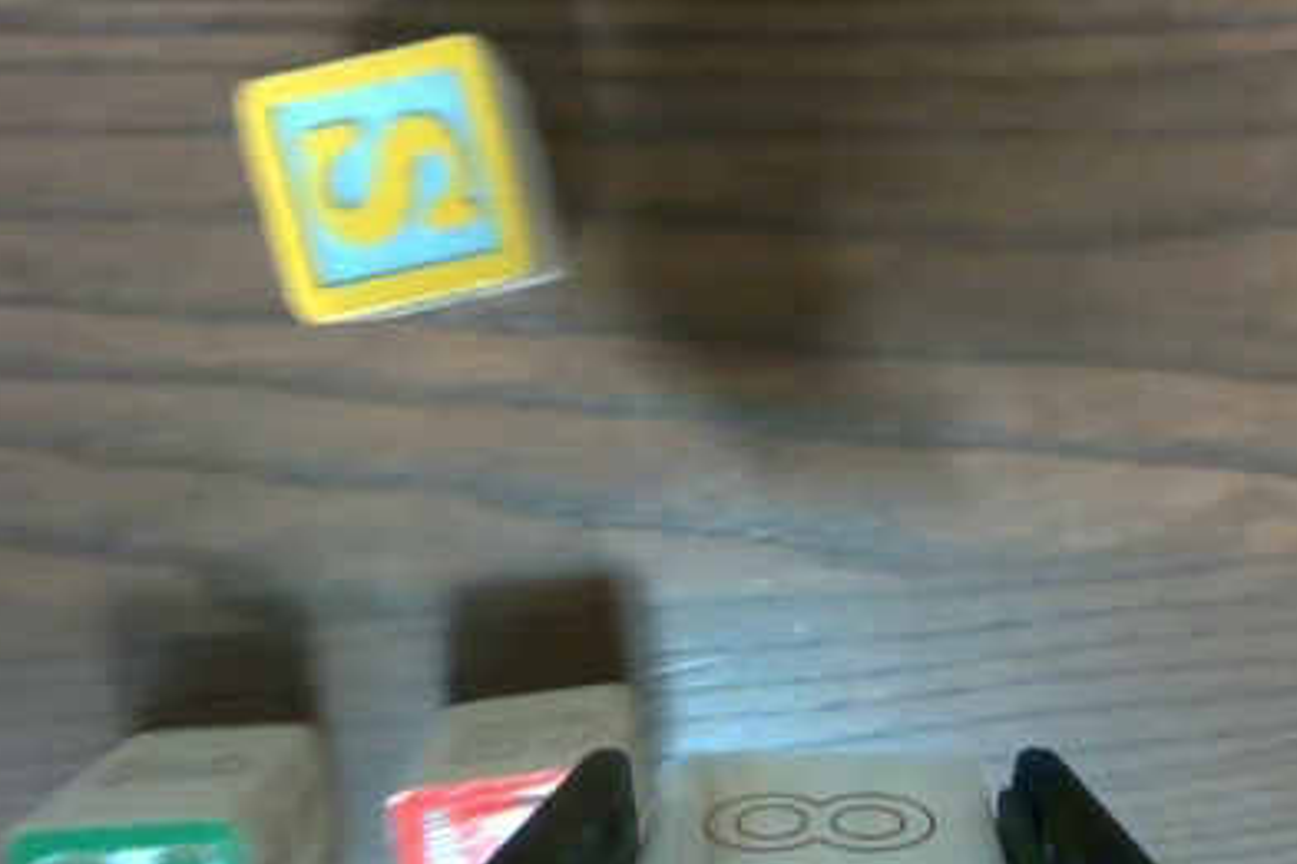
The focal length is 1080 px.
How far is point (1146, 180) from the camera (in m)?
0.168
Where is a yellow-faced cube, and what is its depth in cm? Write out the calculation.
Pixel: (392, 153)
Opposite edges: (371, 53), (428, 305)
Size in pixels = sqrt((428 - 371)^2 + (305 - 53)^2) = 258 px
Real size ≈ 3.1 cm
Distance = focal length * real size / size in pixels = 1080 * 3.1 / 258 = 13.0 cm
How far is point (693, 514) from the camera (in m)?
0.169
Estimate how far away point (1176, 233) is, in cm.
17.0
